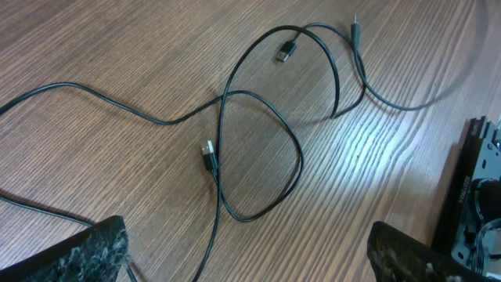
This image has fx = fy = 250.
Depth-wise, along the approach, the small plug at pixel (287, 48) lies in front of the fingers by 26.2 cm.
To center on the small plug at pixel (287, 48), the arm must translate right.
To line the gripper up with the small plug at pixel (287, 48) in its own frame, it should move 4.6 cm to the right and 3.8 cm up.
